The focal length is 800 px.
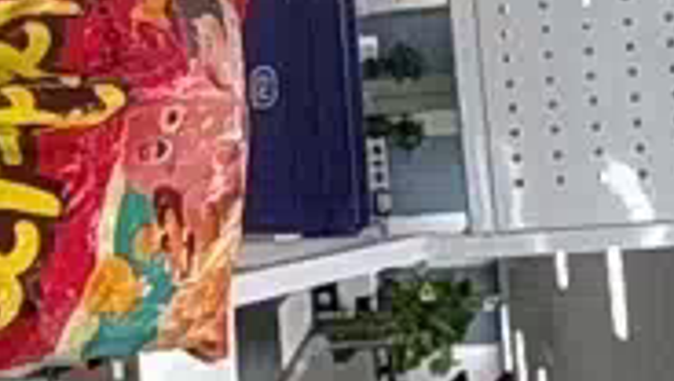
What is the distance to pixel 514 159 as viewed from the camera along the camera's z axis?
523mm

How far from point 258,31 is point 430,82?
7.460 m

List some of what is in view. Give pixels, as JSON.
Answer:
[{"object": "red bag", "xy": [170, 122]}]

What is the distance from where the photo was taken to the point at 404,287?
844.3 cm

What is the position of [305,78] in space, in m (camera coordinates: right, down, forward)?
(-0.056, -0.192, 1.355)

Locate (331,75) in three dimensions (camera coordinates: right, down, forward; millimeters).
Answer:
(-13, -197, 1347)

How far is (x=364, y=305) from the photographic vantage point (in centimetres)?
848.1

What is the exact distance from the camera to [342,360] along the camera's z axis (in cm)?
816.4

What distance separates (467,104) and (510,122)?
0.030 m

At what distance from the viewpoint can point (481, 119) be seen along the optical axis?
52.2 centimetres

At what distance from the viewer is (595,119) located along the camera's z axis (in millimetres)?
516

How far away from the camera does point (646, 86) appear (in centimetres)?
51.4

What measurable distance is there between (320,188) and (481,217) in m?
0.827

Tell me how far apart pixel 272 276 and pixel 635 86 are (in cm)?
26.3

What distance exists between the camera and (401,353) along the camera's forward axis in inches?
324.17
